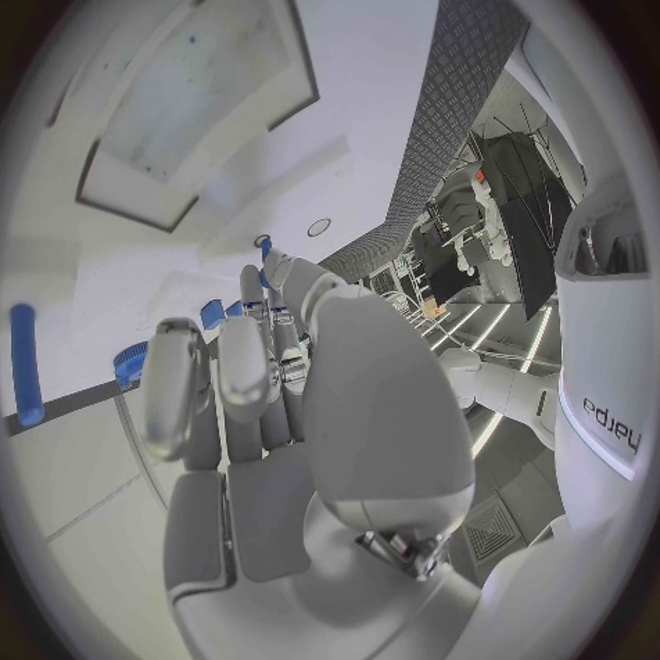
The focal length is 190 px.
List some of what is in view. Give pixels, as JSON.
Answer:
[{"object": "loose blue peg", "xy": [22, 363]}]

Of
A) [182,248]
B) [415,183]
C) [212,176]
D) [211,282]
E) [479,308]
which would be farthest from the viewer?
[479,308]

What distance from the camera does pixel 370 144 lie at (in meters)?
0.089

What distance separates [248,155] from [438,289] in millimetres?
2865

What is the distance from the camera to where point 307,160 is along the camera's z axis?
79mm

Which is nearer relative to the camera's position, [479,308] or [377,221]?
[377,221]

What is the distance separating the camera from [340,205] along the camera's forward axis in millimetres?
136

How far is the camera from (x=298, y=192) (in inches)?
3.85

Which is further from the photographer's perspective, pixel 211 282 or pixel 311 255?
pixel 311 255

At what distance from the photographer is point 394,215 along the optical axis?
223mm

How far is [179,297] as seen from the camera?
11.7 cm

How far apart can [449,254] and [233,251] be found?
277.7 centimetres

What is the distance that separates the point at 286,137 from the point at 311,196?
46 mm

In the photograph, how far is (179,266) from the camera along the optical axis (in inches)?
3.57

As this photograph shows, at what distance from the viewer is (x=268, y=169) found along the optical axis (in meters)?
0.072

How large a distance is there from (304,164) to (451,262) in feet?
9.197

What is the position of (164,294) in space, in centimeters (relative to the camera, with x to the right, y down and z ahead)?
(-11.8, -2.0, 10.1)

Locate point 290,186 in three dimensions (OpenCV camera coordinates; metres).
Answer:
(-0.021, -0.063, 0.090)
